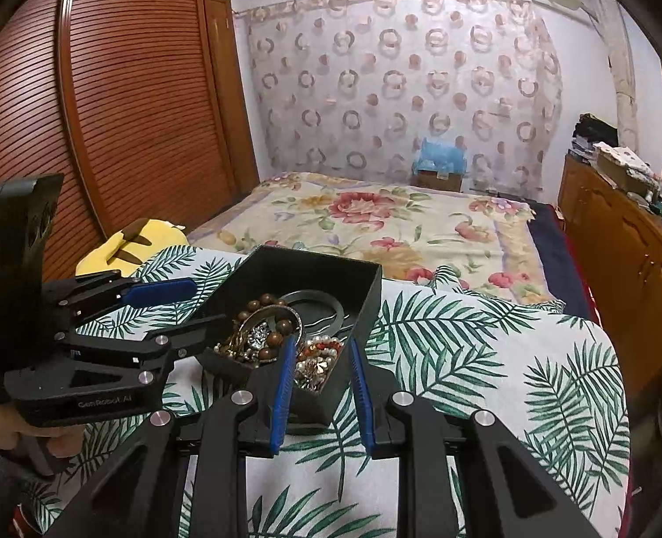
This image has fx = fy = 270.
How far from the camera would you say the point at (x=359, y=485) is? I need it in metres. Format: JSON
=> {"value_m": 0.136}
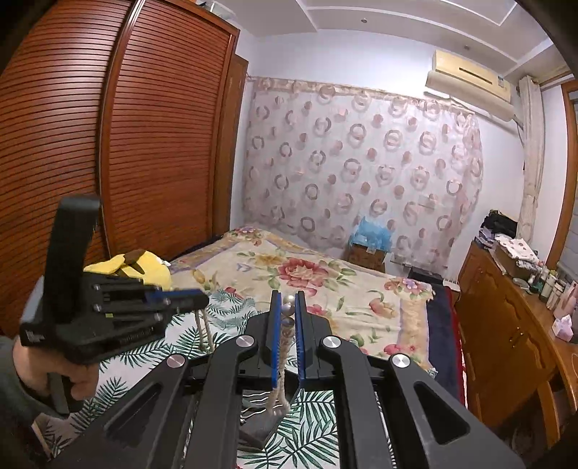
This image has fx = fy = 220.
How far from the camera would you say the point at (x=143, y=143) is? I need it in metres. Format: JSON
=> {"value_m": 0.755}
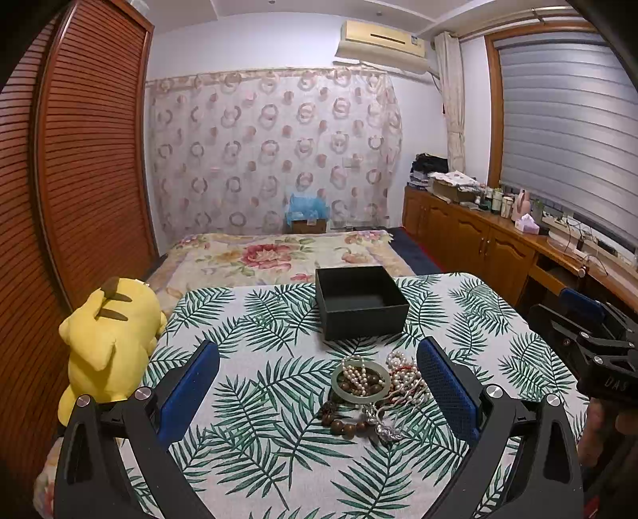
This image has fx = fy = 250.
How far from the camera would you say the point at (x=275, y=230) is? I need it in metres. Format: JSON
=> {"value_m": 2.249}
